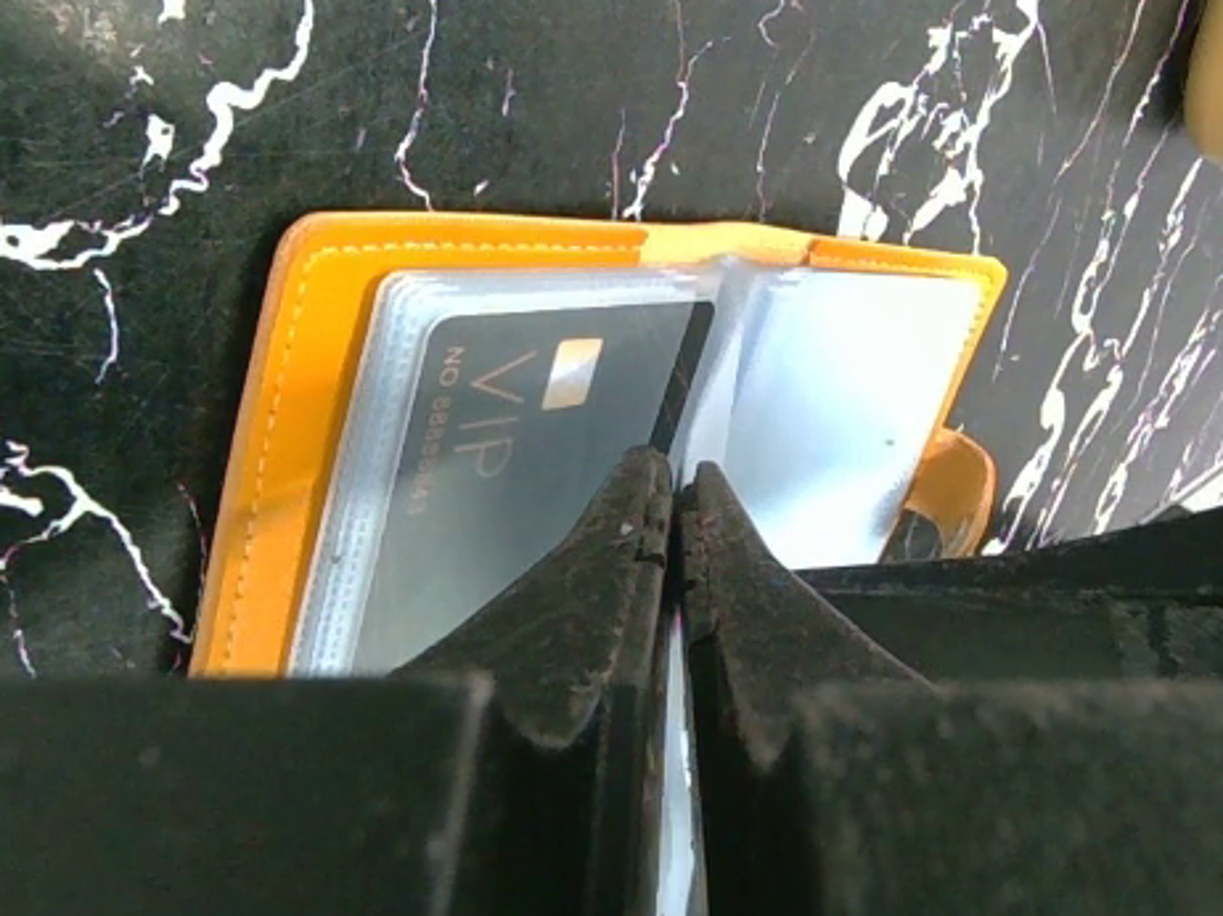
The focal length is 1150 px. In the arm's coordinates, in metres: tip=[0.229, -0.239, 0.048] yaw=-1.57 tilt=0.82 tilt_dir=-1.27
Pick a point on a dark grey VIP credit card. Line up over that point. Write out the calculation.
Dark grey VIP credit card: at (549, 387)
Spot straight below the gripper: (553, 385)
Gap right in the image ≈ 0.000 m
Gap up in the image ≈ 0.000 m
Image right, in the arm's axes = (cos(yaw), sin(yaw)) = (cos(-1.57), sin(-1.57)) = (0.001, -1.000)
Image up, in the arm's axes = (-sin(yaw), cos(yaw)) = (1.000, 0.001)
Move = gap right × image right + gap up × image up = 0.000 × (0.001, -1.000) + 0.000 × (1.000, 0.001) = (0.000, 0.000) m
Goal = tip + move = (0.229, -0.239) + (0.000, 0.000) = (0.229, -0.239) m
Distance to move = √(0.000² + 0.000²) = 0.000 m
Lined up before moving (within 0.02 m)? 0.000 < 0.02, so yes
